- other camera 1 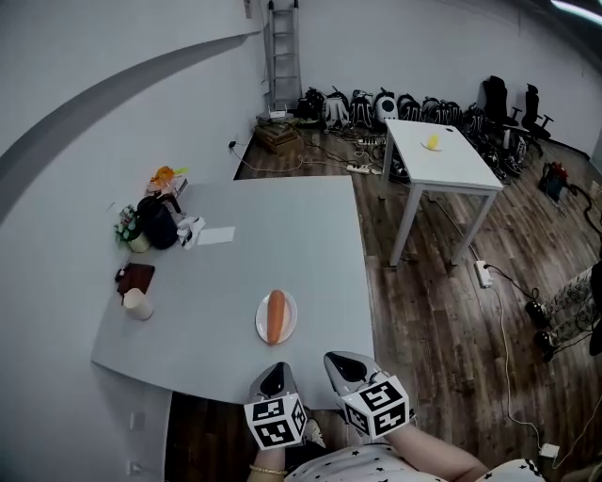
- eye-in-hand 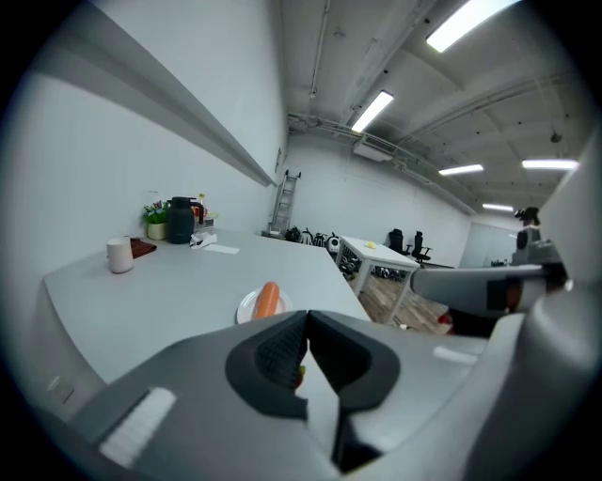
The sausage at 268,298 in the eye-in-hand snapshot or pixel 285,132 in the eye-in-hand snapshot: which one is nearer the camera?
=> The nearer one is the sausage at 268,298 in the eye-in-hand snapshot.
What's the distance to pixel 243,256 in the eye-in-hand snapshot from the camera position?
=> Around 1.9 feet.
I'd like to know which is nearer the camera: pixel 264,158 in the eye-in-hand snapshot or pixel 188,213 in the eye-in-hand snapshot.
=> It's pixel 188,213 in the eye-in-hand snapshot.
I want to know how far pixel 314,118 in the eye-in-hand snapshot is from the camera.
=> Depth: 8.1 feet.
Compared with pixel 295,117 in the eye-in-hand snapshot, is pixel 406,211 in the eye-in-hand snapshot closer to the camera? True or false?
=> false
